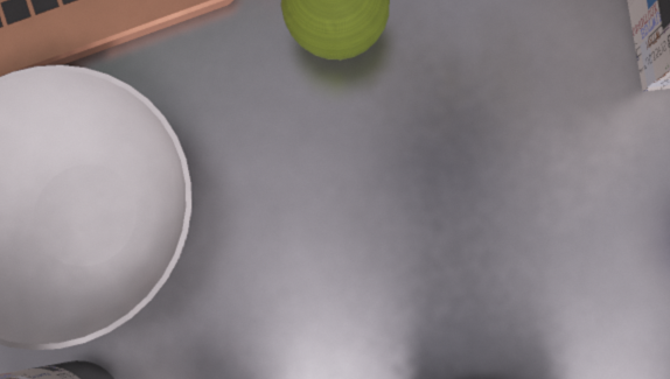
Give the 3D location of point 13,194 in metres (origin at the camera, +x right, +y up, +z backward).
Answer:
(-0.203, -0.003, -0.443)

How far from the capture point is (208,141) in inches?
17.63

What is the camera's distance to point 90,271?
43.4 centimetres

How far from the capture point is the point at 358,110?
444 millimetres

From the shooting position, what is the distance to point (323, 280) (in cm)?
42.8

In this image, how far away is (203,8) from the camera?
454 millimetres

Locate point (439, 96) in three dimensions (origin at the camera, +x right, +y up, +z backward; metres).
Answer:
(0.069, 0.061, -0.442)

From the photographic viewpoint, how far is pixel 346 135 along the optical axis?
17.41 inches

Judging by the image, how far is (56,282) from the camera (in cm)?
43.2

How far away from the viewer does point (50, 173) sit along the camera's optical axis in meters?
0.45

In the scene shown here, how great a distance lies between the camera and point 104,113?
43.3 cm

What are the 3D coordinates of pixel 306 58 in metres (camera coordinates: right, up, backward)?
(-0.019, 0.086, -0.453)
